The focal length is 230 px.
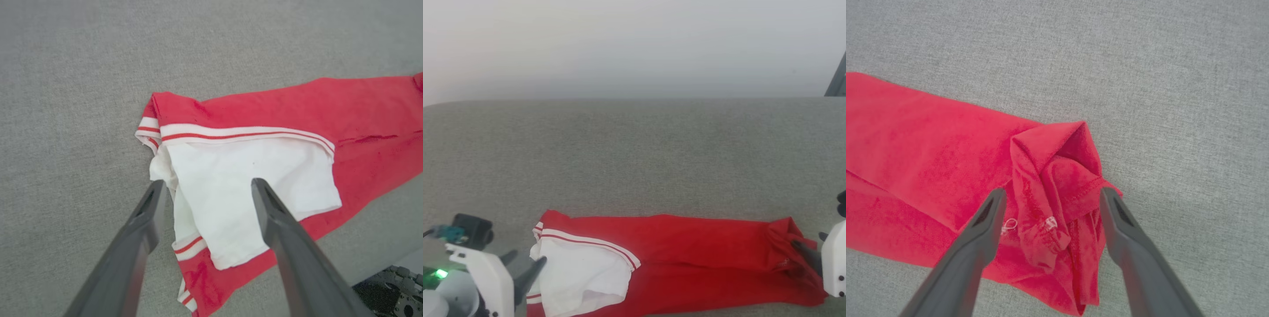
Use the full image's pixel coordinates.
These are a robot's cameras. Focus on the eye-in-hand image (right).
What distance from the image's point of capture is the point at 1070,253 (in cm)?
15.3

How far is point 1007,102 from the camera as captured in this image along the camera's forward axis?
0.188 meters

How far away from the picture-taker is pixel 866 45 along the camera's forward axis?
20.9cm

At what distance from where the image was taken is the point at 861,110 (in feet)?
0.630

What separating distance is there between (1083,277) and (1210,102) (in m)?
0.160

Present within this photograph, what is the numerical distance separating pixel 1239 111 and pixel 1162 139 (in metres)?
0.064

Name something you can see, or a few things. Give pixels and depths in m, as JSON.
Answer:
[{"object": "garment", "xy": [888, 141], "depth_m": 0.185}]

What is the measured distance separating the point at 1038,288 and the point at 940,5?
0.266m

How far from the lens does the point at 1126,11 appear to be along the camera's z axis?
204 mm

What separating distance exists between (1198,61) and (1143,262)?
0.185 meters

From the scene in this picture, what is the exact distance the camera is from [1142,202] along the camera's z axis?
16.9 centimetres

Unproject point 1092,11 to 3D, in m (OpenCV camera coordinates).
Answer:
(0.031, -0.132, 0.204)

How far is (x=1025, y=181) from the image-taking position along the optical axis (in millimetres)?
144

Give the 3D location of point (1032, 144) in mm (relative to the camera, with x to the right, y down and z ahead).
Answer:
(-16, -9, 150)

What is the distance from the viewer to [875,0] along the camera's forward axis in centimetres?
22.2
